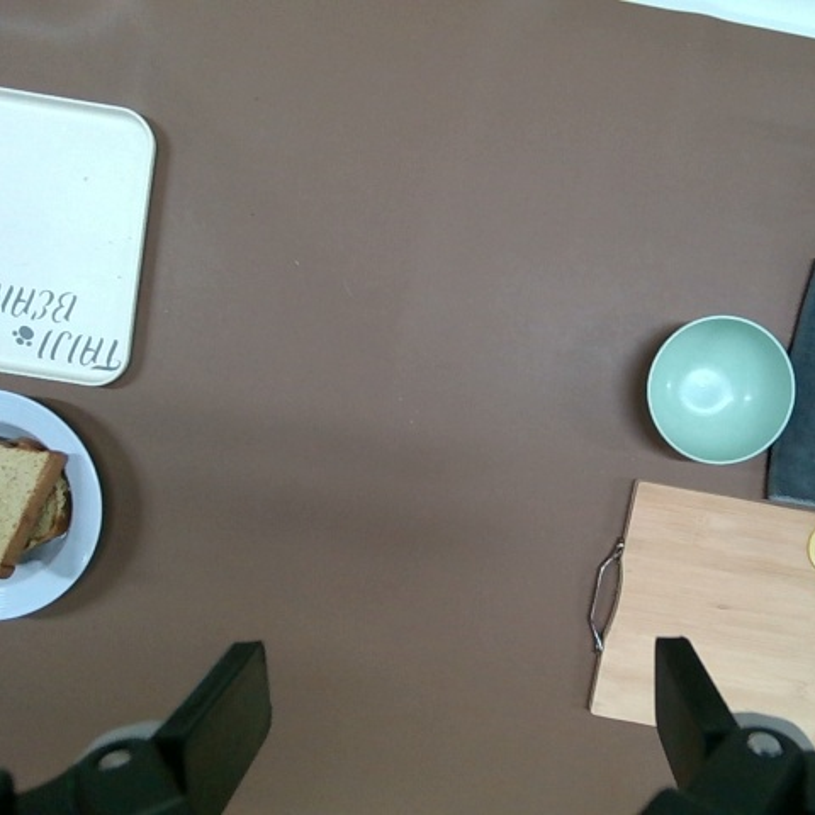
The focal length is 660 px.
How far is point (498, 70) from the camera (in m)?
0.620
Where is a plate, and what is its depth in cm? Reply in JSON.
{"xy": [55, 564], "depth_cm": 62.1}
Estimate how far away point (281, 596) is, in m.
0.647
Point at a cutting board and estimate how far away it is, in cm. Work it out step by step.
Location: (715, 569)
Endpoints: (759, 712), (797, 510)
Span in the image = sqrt((797 - 759)^2 + (712 - 510)^2) = 206 px
True span ≈ 20.3 cm
Depth = focal length * true span / span in the image = 660 * 20.3 / 206 = 65.0 cm
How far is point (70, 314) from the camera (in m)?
0.630
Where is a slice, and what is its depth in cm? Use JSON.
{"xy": [5, 479], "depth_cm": 58.1}
